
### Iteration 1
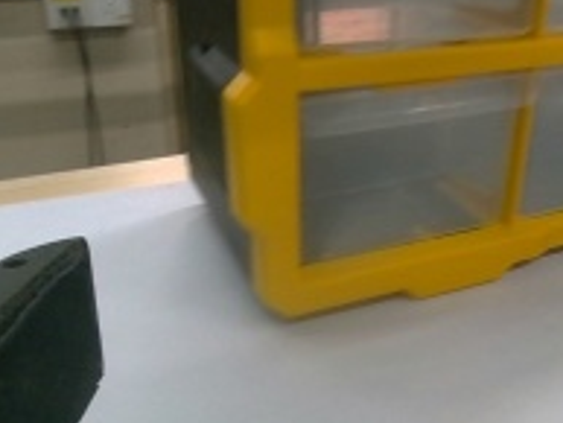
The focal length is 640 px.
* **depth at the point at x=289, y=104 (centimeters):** 24

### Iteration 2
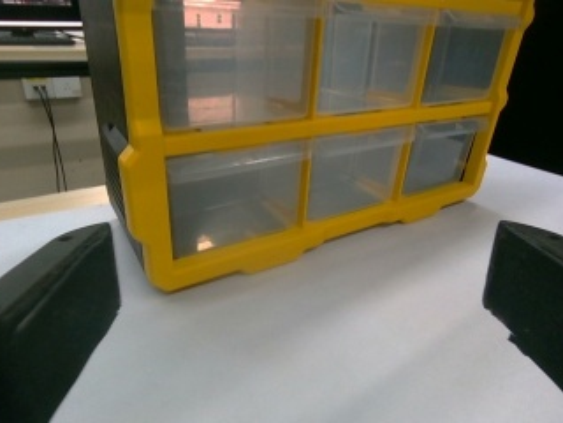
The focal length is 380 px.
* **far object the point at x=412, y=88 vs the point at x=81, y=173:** point at x=81, y=173
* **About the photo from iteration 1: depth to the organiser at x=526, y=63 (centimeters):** 28
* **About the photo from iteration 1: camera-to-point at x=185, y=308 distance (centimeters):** 31
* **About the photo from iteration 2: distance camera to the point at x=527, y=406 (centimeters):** 23
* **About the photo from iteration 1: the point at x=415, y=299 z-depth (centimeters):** 31
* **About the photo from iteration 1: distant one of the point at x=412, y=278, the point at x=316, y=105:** point at x=412, y=278
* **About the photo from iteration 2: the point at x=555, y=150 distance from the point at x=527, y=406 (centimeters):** 119
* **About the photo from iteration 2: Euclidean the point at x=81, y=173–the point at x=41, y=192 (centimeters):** 15
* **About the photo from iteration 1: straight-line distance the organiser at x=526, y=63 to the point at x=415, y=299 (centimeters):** 12
